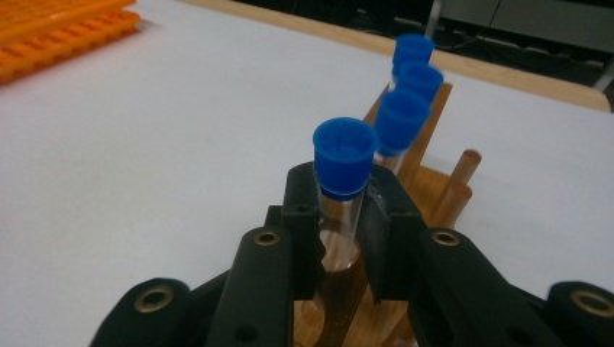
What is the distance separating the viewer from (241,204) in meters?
0.231

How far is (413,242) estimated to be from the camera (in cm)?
7.3

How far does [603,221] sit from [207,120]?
327 millimetres

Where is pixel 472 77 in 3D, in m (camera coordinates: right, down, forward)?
(0.214, -0.123, 0.402)

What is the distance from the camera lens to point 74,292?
0.184 metres

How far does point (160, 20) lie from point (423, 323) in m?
0.538

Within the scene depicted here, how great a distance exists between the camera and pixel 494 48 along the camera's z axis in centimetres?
179.0

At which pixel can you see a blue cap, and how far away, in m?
(343, 169), 0.070 m

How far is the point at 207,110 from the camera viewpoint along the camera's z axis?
31.1cm

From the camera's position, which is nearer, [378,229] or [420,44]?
[378,229]

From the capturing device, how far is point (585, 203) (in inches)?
9.27

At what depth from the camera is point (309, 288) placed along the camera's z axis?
0.080 m

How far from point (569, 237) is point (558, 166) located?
0.076 m

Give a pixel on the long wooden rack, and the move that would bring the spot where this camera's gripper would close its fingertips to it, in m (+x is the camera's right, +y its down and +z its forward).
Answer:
(435, 180), offset (0.085, -0.001, 0.116)

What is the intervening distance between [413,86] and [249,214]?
0.161m

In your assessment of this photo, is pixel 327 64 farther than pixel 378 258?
Yes

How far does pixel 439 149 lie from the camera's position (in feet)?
0.904

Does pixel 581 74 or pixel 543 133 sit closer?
pixel 543 133

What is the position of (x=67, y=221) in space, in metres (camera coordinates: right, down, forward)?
(-0.167, 0.034, 0.218)
